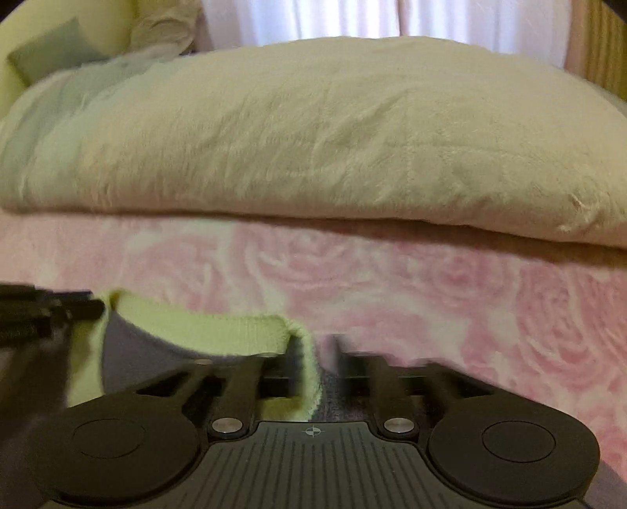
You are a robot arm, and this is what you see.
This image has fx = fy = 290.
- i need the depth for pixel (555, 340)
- ~13.9 centimetres
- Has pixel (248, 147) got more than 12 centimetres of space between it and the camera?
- yes
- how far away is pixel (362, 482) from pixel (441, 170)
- ~18.6 centimetres
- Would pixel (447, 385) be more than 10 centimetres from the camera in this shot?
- no
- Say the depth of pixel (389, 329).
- ~16.4 centimetres
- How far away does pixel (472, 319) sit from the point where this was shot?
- ~16.1 centimetres
